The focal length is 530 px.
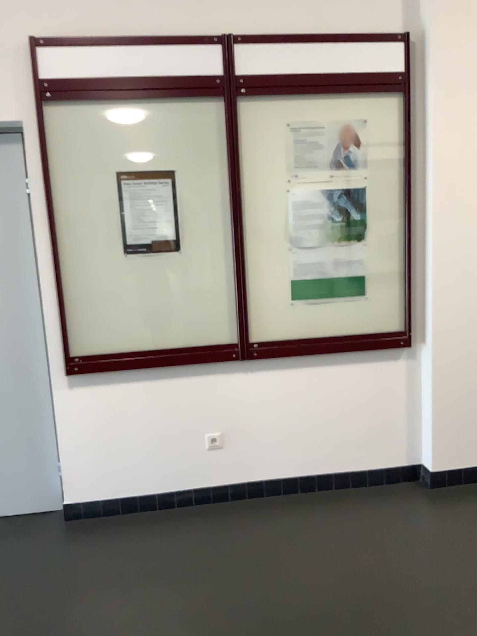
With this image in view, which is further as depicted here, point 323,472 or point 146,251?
point 323,472

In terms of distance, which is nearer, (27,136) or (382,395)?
(27,136)

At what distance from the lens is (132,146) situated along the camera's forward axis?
2604 millimetres

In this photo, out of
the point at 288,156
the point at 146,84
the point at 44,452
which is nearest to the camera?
the point at 146,84

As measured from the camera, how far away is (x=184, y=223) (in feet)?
8.84

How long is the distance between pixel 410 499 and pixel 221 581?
3.79 ft

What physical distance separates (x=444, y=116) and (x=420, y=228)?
0.56m

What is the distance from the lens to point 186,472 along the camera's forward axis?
9.52ft

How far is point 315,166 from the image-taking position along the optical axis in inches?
107

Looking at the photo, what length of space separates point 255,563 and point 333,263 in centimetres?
150

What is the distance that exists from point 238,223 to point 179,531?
61.9 inches

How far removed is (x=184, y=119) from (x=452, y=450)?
89.4 inches

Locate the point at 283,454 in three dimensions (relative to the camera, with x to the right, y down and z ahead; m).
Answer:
(0.24, 0.77, 2.96)

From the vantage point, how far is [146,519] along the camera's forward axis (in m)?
2.78

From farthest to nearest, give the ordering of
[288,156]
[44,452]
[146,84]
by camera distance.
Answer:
[44,452] > [288,156] > [146,84]

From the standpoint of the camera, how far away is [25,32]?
2.49m

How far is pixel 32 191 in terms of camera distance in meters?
2.57

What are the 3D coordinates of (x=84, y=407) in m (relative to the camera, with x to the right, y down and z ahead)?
(-0.81, 0.47, 2.78)

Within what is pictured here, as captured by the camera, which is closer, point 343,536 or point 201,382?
point 343,536

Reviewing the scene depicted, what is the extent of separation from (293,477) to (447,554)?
89 cm

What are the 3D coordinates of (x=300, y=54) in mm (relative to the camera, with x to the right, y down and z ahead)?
(300, -1285, 2629)

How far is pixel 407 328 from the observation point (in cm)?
292

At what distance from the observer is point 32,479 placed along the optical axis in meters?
2.91
